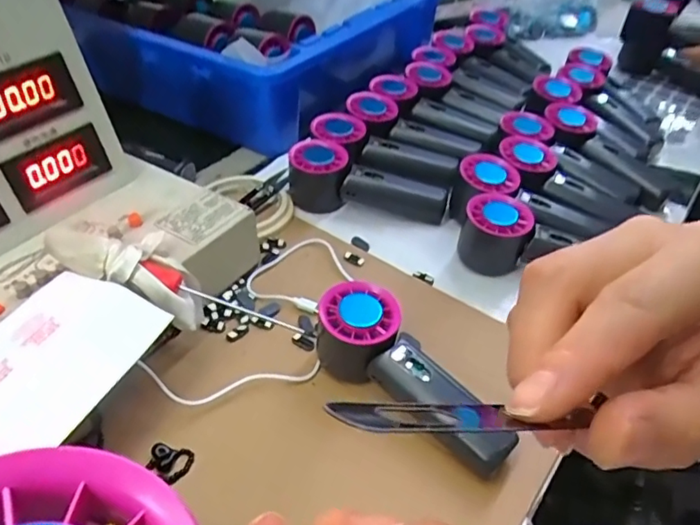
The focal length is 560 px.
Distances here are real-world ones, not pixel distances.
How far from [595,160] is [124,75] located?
55.7cm

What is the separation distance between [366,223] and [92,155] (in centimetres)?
24.5

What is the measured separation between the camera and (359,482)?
1.198ft

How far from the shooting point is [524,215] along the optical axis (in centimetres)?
48.0

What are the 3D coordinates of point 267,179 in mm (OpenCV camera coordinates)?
(-84, -84, 562)

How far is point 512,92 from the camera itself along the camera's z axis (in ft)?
2.290

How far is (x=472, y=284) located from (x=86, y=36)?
551mm

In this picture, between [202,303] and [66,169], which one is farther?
[66,169]

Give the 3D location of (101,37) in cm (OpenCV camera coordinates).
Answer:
(-29.6, -26.8, 66.4)

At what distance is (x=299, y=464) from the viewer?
0.375 meters

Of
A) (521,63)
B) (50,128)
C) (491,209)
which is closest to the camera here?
(50,128)

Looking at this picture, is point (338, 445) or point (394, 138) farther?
point (394, 138)

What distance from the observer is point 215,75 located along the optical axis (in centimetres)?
59.3

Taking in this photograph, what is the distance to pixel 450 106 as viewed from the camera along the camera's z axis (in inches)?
25.38

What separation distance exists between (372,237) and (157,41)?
1.079 feet

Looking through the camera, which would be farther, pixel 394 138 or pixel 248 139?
pixel 248 139

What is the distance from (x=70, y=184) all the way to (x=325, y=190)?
0.739ft

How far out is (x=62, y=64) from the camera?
0.417 m

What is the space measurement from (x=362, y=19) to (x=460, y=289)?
393 millimetres

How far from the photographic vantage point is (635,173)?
0.581 m

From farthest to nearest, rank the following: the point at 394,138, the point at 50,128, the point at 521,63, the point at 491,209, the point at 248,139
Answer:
the point at 521,63 → the point at 248,139 → the point at 394,138 → the point at 491,209 → the point at 50,128

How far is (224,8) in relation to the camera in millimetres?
723

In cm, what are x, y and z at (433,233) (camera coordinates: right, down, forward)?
(7.8, -2.8, 52.2)
